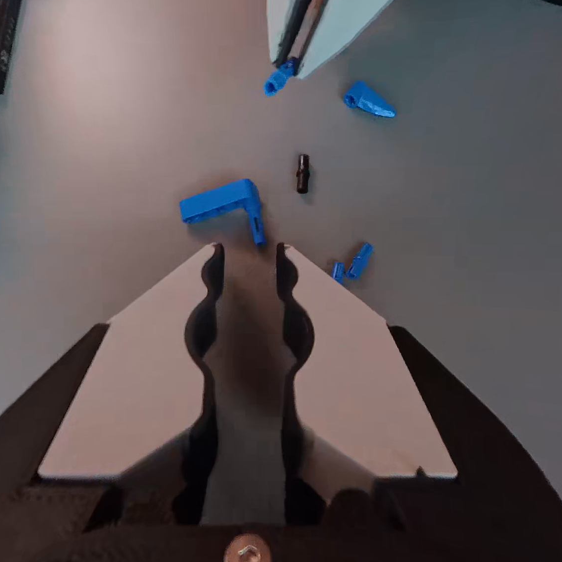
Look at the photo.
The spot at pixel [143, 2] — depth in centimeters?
19.0
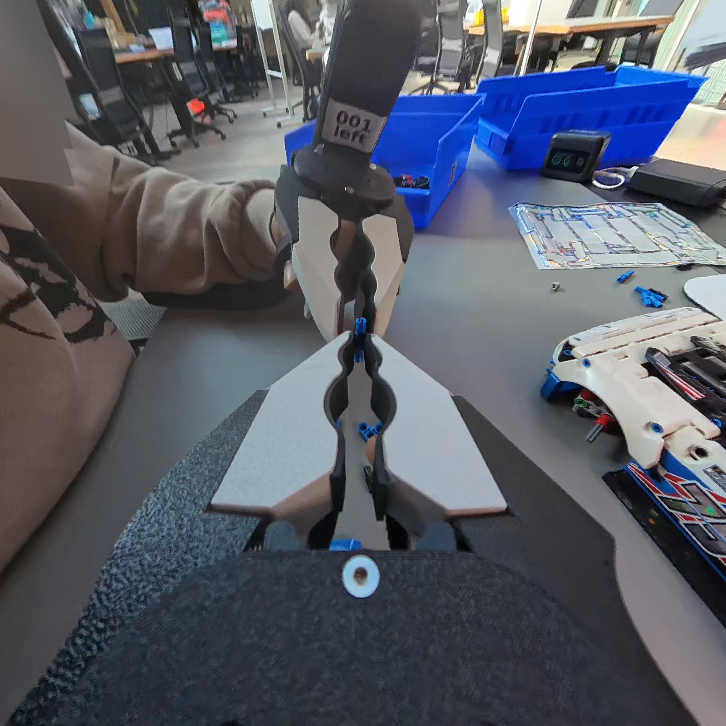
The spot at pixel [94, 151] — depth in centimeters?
29.4
